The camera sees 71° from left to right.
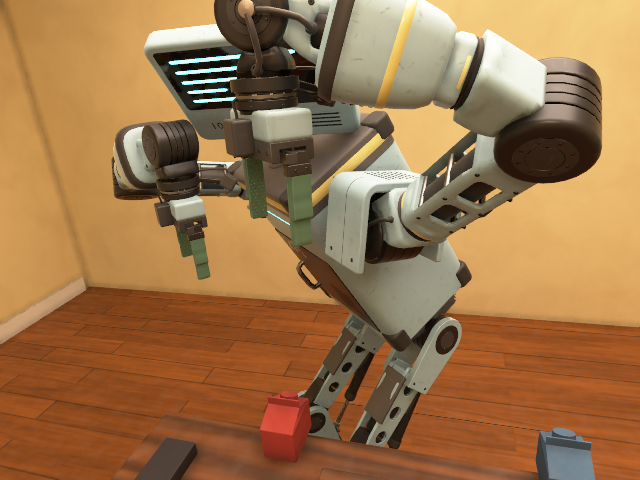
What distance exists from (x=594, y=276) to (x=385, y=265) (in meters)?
1.829

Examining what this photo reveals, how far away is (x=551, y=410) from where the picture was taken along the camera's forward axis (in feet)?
5.885

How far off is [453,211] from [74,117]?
9.230 ft

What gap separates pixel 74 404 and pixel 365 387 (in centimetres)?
134.0

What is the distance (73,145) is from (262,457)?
2690 millimetres

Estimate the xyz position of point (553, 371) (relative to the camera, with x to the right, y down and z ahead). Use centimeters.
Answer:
(104.6, 58.9, 200.6)

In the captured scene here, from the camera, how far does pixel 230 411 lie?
193.8cm

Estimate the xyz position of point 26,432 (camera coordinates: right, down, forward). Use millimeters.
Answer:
(-1259, 826, 1921)

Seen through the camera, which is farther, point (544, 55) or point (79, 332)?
point (79, 332)

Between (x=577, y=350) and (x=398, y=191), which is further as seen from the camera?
(x=577, y=350)

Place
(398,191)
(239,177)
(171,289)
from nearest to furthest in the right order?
(398,191) → (239,177) → (171,289)

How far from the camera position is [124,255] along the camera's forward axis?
119.92 inches

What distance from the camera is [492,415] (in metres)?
1.795

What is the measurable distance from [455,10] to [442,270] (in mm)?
1505

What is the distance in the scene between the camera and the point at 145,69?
248.7cm

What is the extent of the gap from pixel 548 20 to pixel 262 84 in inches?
76.47

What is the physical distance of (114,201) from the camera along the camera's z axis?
2896 mm

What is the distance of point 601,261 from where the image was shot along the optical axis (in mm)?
2189

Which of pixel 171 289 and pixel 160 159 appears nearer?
pixel 160 159

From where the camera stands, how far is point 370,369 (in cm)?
212.3

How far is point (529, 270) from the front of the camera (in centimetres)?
230.5

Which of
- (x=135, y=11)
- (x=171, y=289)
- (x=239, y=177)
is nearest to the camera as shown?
(x=239, y=177)

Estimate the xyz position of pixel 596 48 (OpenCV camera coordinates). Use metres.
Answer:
(1.157, -0.802, 1.875)
